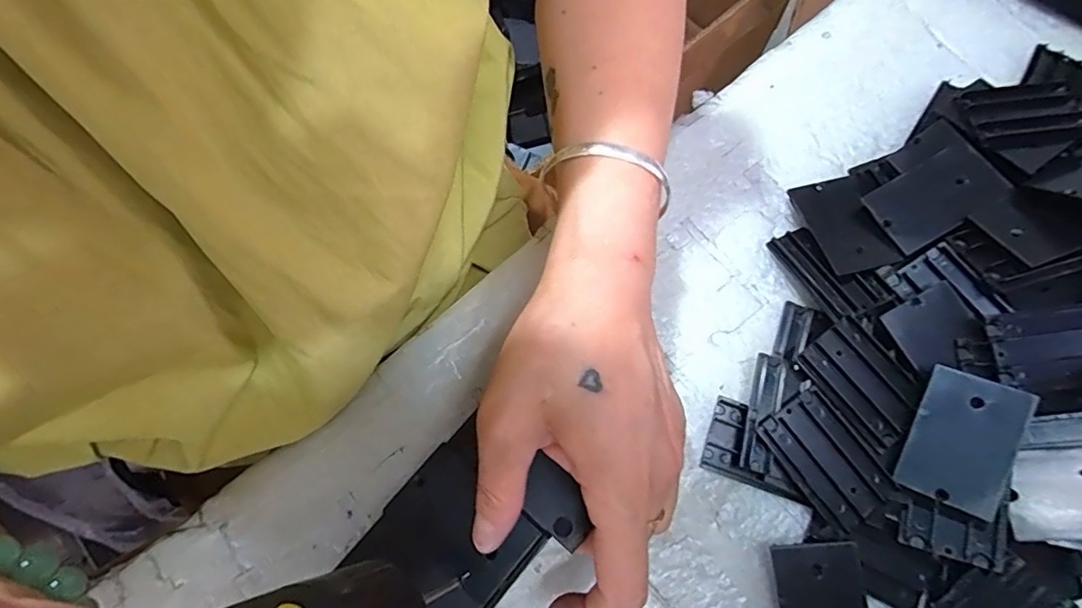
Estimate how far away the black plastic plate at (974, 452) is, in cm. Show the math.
Opposite edges: (990, 380), (946, 505)
True span ≈ 5.6 cm
Span in the image = √((990 − 946)² + (505 − 380)²) = 133 px
Focal length ≈ 550 px
Depth = focal length × true span ÷ span in the image = 550 × 5.6 ÷ 133 = 23.2 cm
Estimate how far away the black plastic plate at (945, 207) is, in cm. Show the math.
Opposite edges: (882, 228), (989, 164)
True span ≈ 6.3 cm
Span in the image = √((989 − 882)² + (228 − 164)²) = 125 px
Depth = focal length × true span ÷ span in the image = 550 × 6.3 ÷ 125 = 27.7 cm
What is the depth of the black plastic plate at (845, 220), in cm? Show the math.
Opposite edges: (788, 190), (902, 259)
True span ≈ 6.9 cm
Span in the image = √((902 − 788)² + (259 − 190)²) = 133 px
Depth = focal length × true span ÷ span in the image = 550 × 6.9 ÷ 133 = 28.5 cm
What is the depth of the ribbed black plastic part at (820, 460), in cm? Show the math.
Opposite edges: (781, 408), (871, 517)
True span ≈ 6.3 cm
Span in the image = √((871 − 781)² + (517 − 408)²) = 141 px
Depth = focal length × true span ÷ span in the image = 550 × 6.3 ÷ 141 = 24.6 cm
